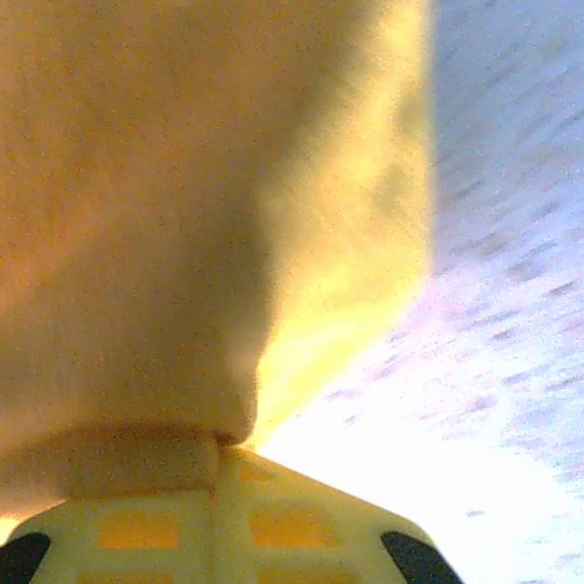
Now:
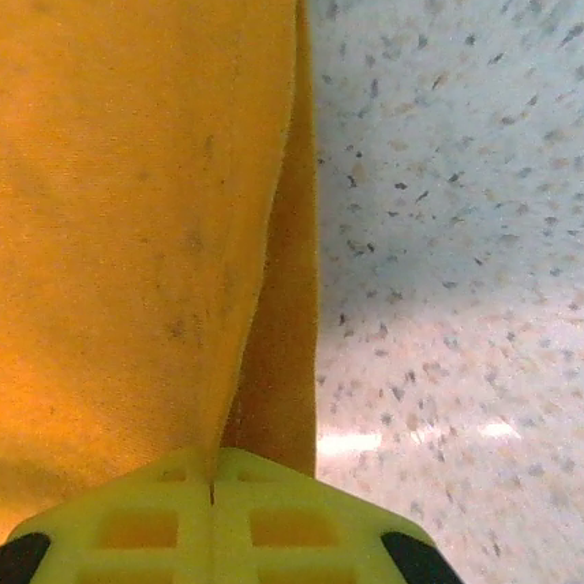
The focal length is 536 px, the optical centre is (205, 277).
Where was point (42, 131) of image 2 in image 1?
out of view
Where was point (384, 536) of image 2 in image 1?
on the gripper
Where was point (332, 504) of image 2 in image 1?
on the gripper
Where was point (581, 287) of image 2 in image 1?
out of view
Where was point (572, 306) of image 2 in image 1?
out of view
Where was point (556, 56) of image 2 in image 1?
out of view
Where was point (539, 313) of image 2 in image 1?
out of view
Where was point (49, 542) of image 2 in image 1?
on the gripper
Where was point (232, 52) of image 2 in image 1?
out of view
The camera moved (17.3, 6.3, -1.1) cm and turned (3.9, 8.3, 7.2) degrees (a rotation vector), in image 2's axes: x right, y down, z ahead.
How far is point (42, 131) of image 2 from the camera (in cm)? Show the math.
Same point in image 1: out of view, so can't triangulate
Estimated depth ≈ 12.1 cm
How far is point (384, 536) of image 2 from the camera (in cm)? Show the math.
Same point in image 1: it moves with the camera, so can't triangulate
Estimated depth ≈ 6.1 cm
